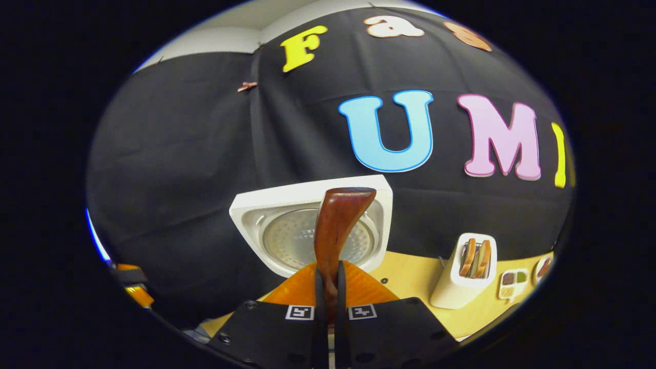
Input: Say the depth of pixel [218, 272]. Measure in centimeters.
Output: 70.3 cm
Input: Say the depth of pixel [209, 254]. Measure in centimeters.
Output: 70.6 cm
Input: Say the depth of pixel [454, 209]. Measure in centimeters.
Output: 45.6 cm
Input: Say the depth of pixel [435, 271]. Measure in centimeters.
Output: 39.6 cm
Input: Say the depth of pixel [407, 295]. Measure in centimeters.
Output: 34.9 cm
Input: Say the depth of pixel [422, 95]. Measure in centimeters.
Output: 38.9 cm
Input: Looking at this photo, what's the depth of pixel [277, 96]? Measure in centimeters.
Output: 55.2 cm
